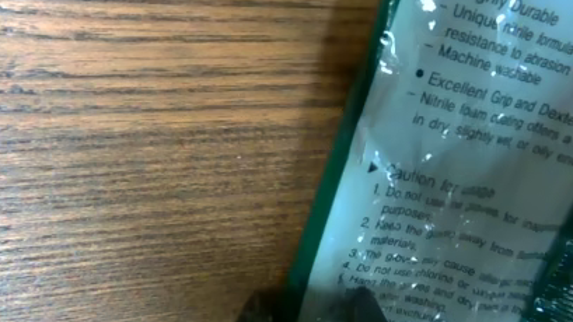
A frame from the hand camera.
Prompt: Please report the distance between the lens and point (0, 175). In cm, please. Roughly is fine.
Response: 8

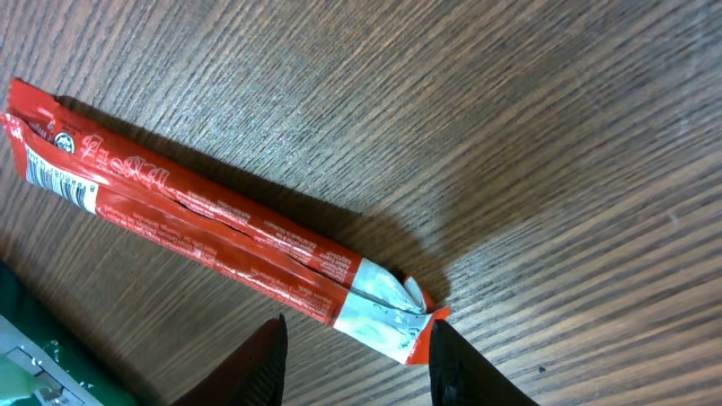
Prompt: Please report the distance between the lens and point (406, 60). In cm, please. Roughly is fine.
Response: 8

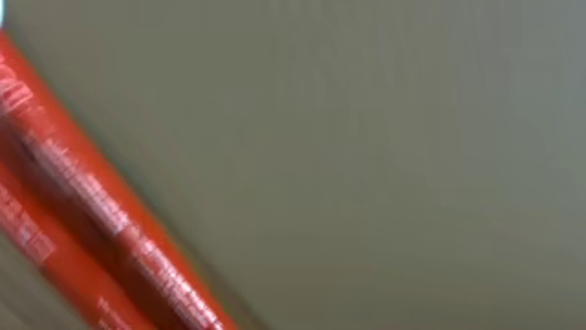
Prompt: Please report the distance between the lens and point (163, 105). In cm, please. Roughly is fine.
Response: 31

